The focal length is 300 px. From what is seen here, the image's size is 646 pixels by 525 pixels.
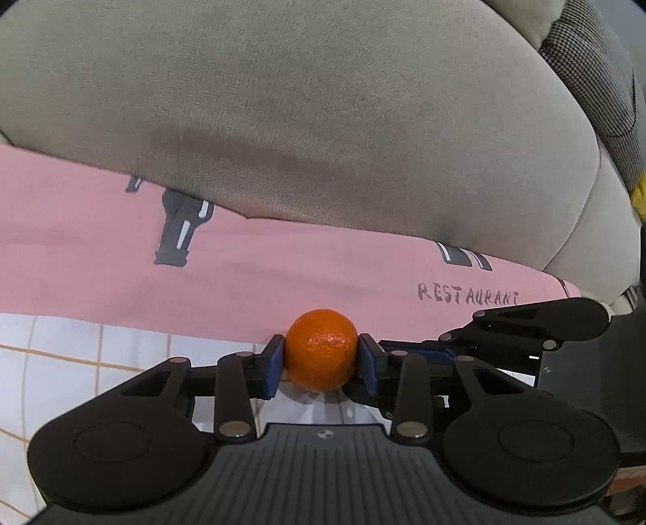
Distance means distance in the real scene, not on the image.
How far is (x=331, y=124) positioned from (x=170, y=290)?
0.548ft

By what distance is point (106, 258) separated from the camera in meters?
0.148

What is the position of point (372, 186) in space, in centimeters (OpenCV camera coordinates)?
(4.3, -7.2, 25.8)

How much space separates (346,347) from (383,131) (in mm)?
181

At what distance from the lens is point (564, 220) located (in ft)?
1.189

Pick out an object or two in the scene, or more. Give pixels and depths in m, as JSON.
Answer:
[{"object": "orange mandarin", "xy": [321, 350], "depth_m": 0.130}, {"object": "backrest cushion", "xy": [323, 120], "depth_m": 0.213}]

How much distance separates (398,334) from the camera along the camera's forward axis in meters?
0.215

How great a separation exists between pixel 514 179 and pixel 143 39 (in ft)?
1.274

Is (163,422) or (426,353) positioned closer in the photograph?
(163,422)

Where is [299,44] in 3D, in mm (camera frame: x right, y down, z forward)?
(-18, -161, 173)

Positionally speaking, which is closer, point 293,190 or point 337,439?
point 337,439

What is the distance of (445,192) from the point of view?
27.9cm

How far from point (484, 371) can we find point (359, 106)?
0.678ft

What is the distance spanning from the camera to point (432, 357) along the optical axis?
155 mm

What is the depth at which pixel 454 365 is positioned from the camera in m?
0.092

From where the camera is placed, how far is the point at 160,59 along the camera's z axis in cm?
15.2

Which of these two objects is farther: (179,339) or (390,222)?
(390,222)

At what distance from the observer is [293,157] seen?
0.226 meters
